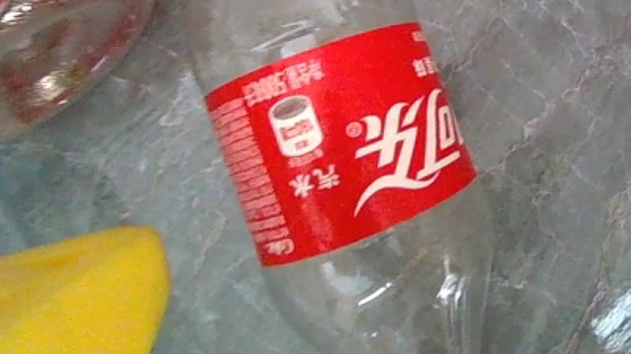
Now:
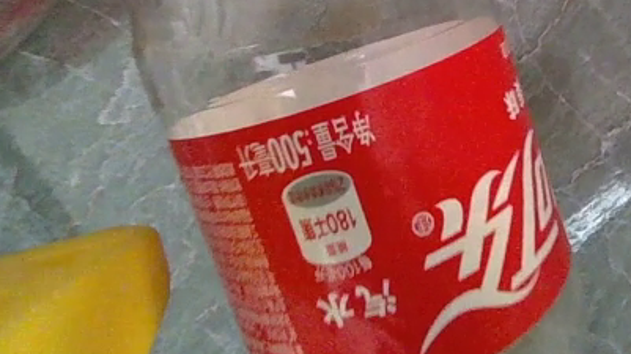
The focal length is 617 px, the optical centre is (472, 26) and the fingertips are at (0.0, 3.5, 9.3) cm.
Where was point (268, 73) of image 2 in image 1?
[261, 42]
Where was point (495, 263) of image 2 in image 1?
[404, 160]
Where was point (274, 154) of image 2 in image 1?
[264, 88]
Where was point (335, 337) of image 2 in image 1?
[302, 203]
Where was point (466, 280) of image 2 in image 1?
[383, 168]
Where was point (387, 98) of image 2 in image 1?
[331, 52]
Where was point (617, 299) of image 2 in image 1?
[548, 257]
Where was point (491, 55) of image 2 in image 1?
[404, 36]
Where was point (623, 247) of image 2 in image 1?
[550, 213]
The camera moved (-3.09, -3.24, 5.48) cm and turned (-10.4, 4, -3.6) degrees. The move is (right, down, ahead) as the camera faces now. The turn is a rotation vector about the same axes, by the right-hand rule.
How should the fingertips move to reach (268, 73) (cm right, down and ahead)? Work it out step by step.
In image 1: (261, 42)
Lens distortion: small
Corrected for the turn = (261, 42) rotated by (10.4, -4, 3.6) degrees = (211, -87)
Shift in y = -87 - 73 = -160 px
Pixels from centre = -87 - 26 = -113 px
Depth = (focal length · move down - pixels from centre · move ahead) / shift = (617 · (-3.24) - (-113) · 5.48) / (-160) = (-1999.08 - (-619.24)) / (-160) = -1379.84 / (-160) = 8.6 cm
Right of the camera = (x - centre x) · depth / focal length = (268 - 472) · 8.6 / 617 = -2.8 cm
Down from the camera = (y - centre y) · depth / focal length = (73 - 26) · 8.6 / 617 = 0.7 cm
Offset = (right, down, depth) - fingertips = (-2.8, 0.7, 8.6) - (0.0, 3.5, 9.3) = (-2.8, -2.8, -0.7) cm
Between the fingers? no
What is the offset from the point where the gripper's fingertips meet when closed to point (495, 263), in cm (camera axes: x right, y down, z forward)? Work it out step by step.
In image 1: (404, 160)
Lens distortion: small
Corrected for the turn = (404, 160) rotated by (10.4, -4, 3.6) degrees = (357, 41)
Shift in y = 41 - 263 = -222 px
Pixels from centre = 41 - 26 = 15 px
Depth = (focal length · move down - pixels from centre · move ahead) / shift = (617 · (-3.24) - 15 · 5.48) / (-222) = (-1999.08 - 82.2) / (-222) = -2081.28 / (-222) = 9.4 cm
Right of the camera = (x - centre x) · depth / focal length = (495 - 472) · 9.4 / 617 = 0.4 cm
Down from the camera = (y - centre y) · depth / focal length = (263 - 26) · 9.4 / 617 = 3.6 cm
Offset = (right, down, depth) - fingertips = (0.4, 3.6, 9.4) - (0.0, 3.5, 9.3) = (0.4, 0.1, 0.1) cm
Between the fingers? yes
